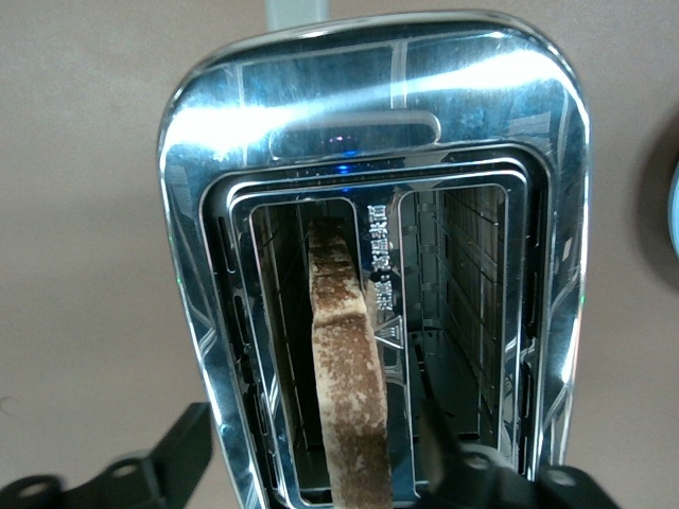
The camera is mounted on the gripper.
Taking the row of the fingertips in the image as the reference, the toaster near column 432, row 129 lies above it.
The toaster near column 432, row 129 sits 11.5 cm from the gripper's fingertips.
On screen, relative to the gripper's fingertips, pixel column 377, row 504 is lower.
